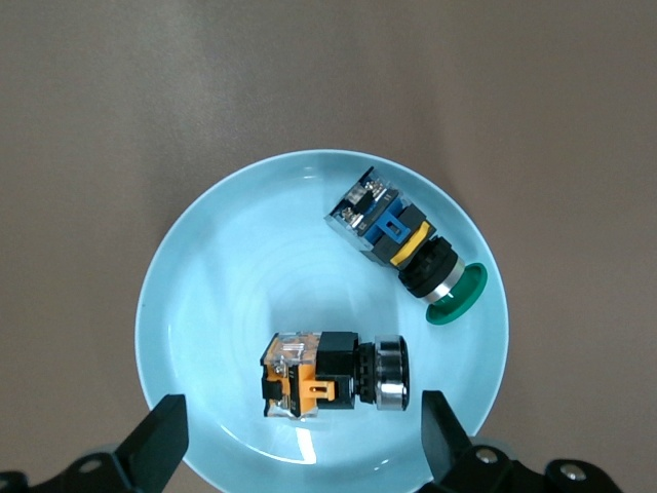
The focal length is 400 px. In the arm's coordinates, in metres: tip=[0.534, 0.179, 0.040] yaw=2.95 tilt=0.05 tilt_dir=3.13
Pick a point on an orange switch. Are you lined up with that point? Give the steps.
Orange switch: at (309, 375)
Spot straight below the gripper: (307, 387)
Offset right in the picture: about 0.001 m
Offset up in the picture: about 0.004 m
Picture right, in the arm's axes = (cos(yaw), sin(yaw)) = (cos(2.95), sin(2.95)) = (-0.982, 0.190)
Picture up, in the arm's axes = (-sin(yaw), cos(yaw)) = (-0.190, -0.982)
Move = offset right * picture right + offset up * picture up = 0.001 * (-0.982, 0.190) + 0.004 * (-0.190, -0.982) = (-0.002, -0.004) m
New position = tip + move = (0.534, 0.179) + (-0.002, -0.004) = (0.532, 0.175) m
Length of the move = sqrt((-0.002)^2 + (-0.004)^2) = 0.004 m
Lined up (within 0.02 m)? 0.004 < 0.02, so yes
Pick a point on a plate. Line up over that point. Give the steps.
Plate: at (205, 289)
Spot straight below the gripper: (307, 387)
Offset right in the picture: about -0.052 m
Offset up in the picture: about 0.040 m
Picture right, in the arm's axes = (cos(yaw), sin(yaw)) = (cos(2.95), sin(2.95)) = (-0.982, 0.190)
Picture up, in the arm's axes = (-sin(yaw), cos(yaw)) = (-0.190, -0.982)
Move = offset right * picture right + offset up * picture up = -0.052 * (-0.982, 0.190) + 0.040 * (-0.190, -0.982) = (0.043, -0.049) m
New position = tip + move = (0.534, 0.179) + (0.043, -0.049) = (0.577, 0.130) m
Length of the move = sqrt(0.043^2 + (-0.049)^2) = 0.065 m
Already lined up (within 0.02 m)? 0.065 >= 0.02, so no
